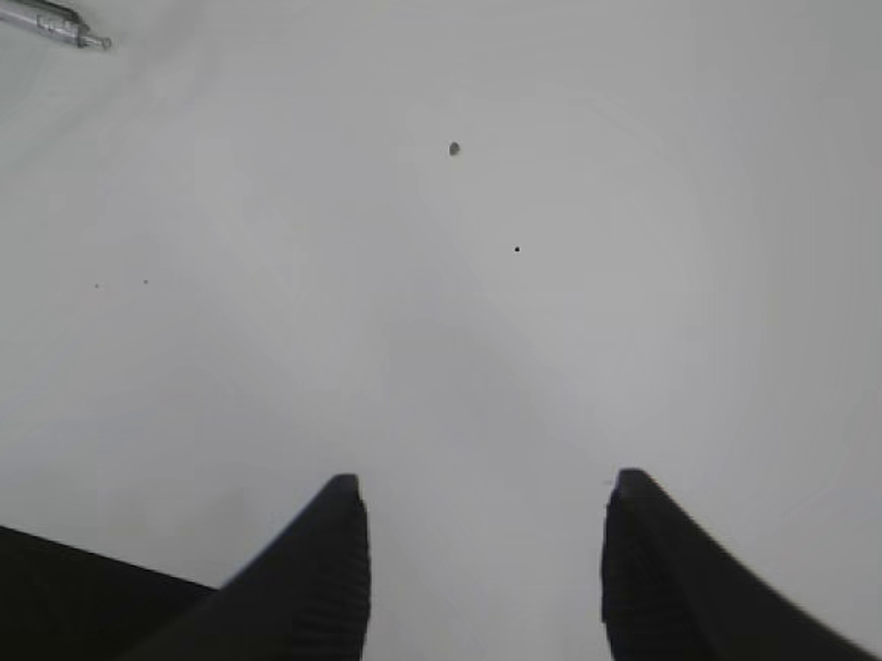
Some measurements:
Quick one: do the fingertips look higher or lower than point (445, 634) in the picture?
Higher
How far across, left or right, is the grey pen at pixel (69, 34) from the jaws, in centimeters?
Left 18.6 centimeters
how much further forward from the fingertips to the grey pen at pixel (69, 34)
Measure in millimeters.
280 millimeters
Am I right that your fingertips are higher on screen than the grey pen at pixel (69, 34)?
No
